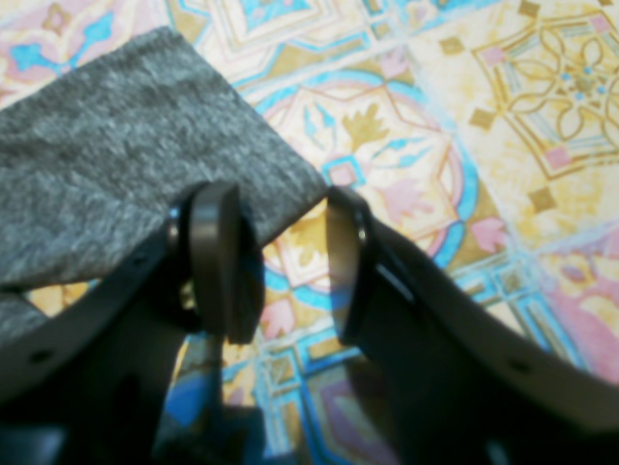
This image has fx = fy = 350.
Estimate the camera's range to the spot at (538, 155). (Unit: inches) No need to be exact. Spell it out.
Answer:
five inches
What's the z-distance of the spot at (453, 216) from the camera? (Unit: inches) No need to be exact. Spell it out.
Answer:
five inches
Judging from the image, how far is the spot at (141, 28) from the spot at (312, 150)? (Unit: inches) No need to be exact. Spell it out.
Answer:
four inches
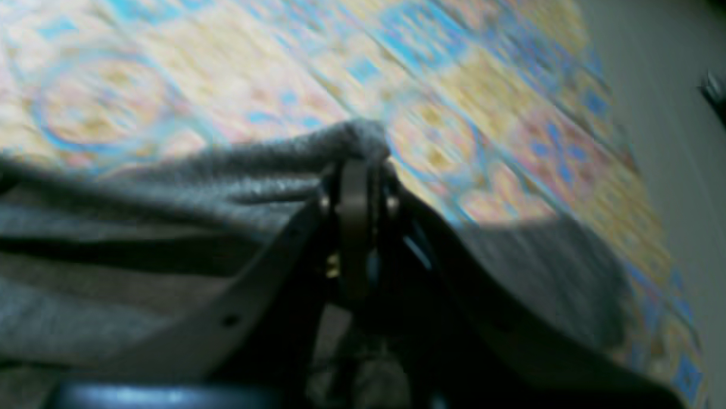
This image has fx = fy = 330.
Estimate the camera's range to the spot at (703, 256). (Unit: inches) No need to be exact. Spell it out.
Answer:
twelve inches
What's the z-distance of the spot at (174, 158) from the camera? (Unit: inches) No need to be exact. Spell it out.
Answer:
nine inches
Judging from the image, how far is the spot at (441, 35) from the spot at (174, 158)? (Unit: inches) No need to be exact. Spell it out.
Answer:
twelve inches
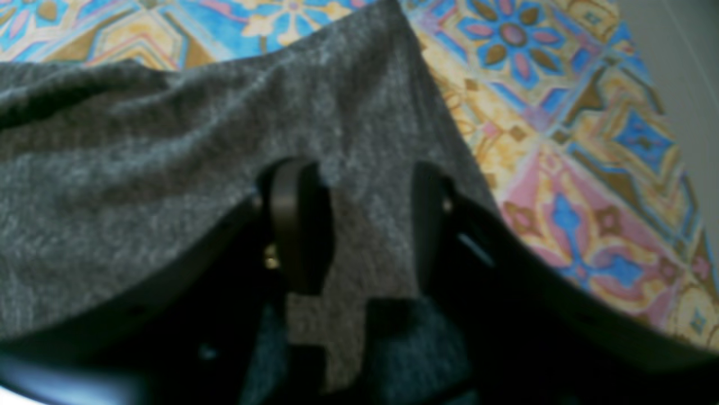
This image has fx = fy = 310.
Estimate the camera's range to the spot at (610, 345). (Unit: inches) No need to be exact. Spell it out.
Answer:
two inches
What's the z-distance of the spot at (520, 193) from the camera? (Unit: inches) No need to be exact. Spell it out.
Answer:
five inches
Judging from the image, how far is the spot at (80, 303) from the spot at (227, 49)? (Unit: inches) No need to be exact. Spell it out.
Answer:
four inches
